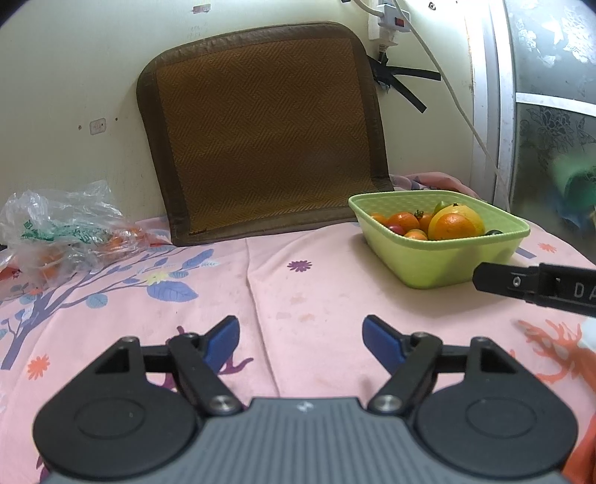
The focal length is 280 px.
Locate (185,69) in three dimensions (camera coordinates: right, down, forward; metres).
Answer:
(-0.185, -0.292, 0.331)

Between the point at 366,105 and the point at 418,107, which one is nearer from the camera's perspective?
the point at 366,105

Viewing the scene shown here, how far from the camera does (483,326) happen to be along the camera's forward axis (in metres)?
0.183

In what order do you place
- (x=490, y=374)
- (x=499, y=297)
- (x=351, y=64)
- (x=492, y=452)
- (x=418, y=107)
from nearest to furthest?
1. (x=492, y=452)
2. (x=490, y=374)
3. (x=499, y=297)
4. (x=351, y=64)
5. (x=418, y=107)

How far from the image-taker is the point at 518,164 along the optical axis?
0.466m

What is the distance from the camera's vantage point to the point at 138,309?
0.770 feet

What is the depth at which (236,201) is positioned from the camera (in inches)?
17.57

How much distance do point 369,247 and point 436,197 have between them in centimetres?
14.1

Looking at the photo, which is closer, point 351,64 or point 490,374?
point 490,374

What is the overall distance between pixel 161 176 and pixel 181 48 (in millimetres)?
222

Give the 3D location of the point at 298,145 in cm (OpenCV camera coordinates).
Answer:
(-1.0, -18.0, 42.6)

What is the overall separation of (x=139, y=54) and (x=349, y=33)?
1.181ft

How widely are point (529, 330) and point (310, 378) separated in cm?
18.2

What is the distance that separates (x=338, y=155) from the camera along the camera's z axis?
45.0 cm

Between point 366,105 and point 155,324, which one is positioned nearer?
point 155,324

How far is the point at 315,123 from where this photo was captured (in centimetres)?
41.7

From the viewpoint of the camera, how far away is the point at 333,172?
46.3 centimetres

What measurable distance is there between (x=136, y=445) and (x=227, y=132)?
17.14 inches

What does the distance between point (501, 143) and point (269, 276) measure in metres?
0.596

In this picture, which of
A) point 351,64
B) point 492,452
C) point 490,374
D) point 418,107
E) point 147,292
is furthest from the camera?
point 418,107

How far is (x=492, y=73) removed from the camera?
1.345 ft

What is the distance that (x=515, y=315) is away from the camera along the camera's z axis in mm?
186

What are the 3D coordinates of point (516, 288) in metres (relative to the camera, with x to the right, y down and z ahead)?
(0.118, 0.018, 0.121)
